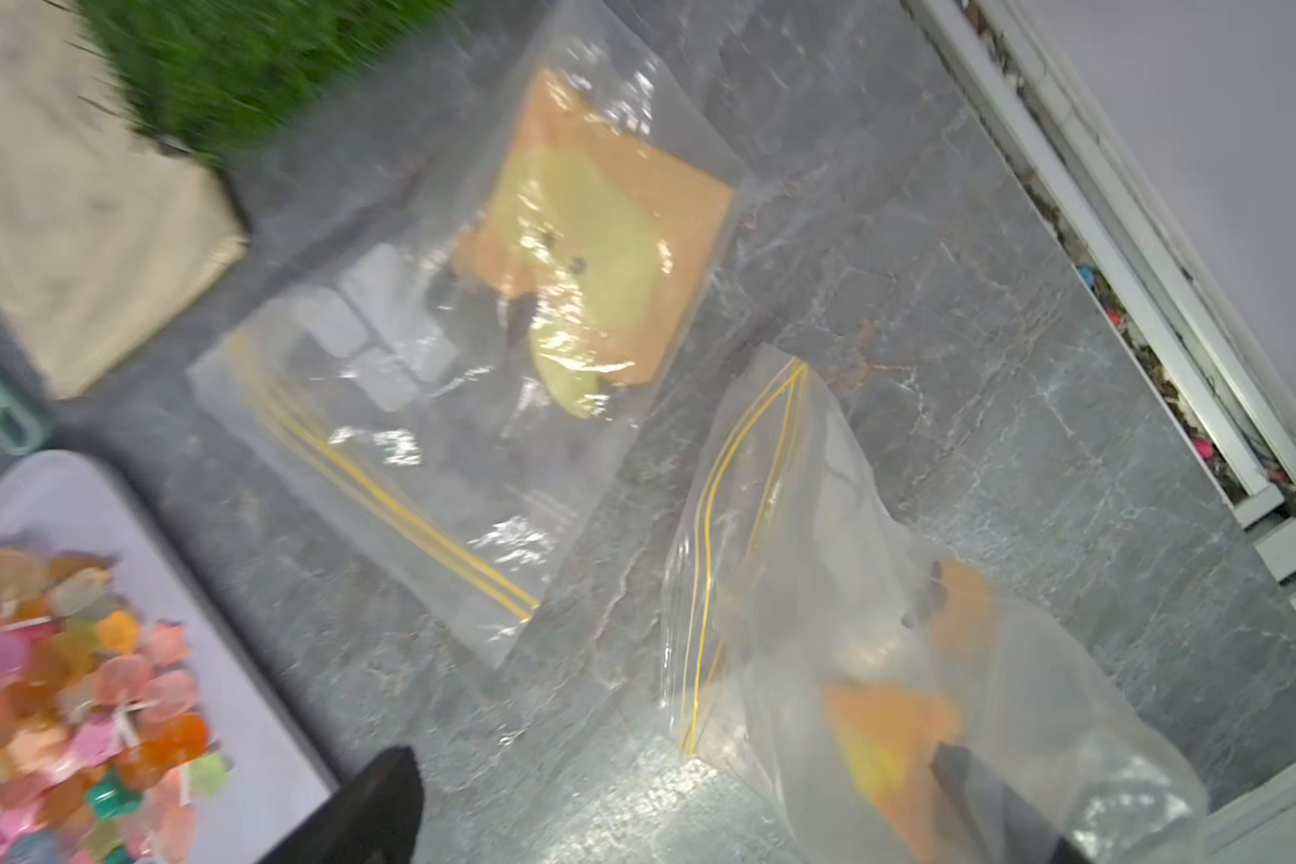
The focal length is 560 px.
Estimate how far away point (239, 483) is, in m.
0.289
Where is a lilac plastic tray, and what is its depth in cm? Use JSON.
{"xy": [61, 506], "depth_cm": 29.3}
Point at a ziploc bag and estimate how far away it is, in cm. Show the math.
Position in the image: (439, 384)
Edges: (335, 525), (721, 139)
Size in the image = √((721 − 335)² + (525 − 139)²) = 546 px
True size ≈ 26.0 cm
Distance = focal length × true size / size in the image = 560 × 26.0 / 546 = 26.7 cm
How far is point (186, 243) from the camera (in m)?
0.277
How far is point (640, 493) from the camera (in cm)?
27.3
